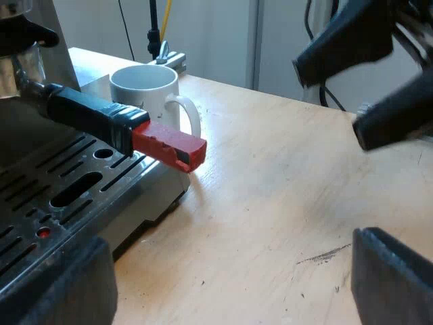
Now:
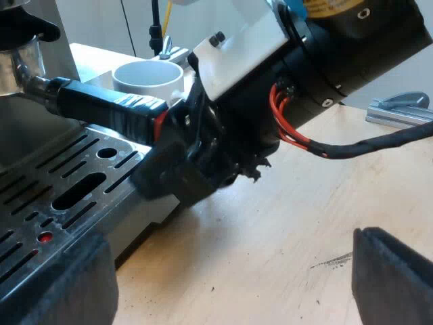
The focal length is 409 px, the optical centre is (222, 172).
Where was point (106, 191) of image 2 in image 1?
[102, 189]
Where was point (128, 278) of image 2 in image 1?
[122, 273]
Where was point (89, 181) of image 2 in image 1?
[86, 180]
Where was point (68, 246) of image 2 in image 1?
[65, 241]
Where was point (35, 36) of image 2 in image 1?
[36, 42]
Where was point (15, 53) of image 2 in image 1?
[14, 59]
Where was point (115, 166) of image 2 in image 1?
[111, 166]
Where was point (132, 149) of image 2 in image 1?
hidden
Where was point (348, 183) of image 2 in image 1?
[335, 184]
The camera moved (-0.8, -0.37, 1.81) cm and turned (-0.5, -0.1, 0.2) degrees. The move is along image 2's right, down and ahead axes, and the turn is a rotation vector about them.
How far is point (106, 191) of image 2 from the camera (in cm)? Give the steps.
In image 1: (102, 189)
Lens distortion: small
With the camera's turn undone = (102, 189) rotated by (0.5, 0.1, -0.2) degrees = (103, 186)
Shift in y = 186 - 191 = -5 px, too small to triangulate
Estimated depth ≈ 35.6 cm
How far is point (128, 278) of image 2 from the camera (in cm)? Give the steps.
In image 1: (122, 273)
Lens distortion: small
With the camera's turn undone = (122, 273) rotated by (0.5, 0.1, -0.2) degrees = (123, 270)
Shift in y = 270 - 278 = -8 px, too small to triangulate
Estimated depth ≈ 34.8 cm
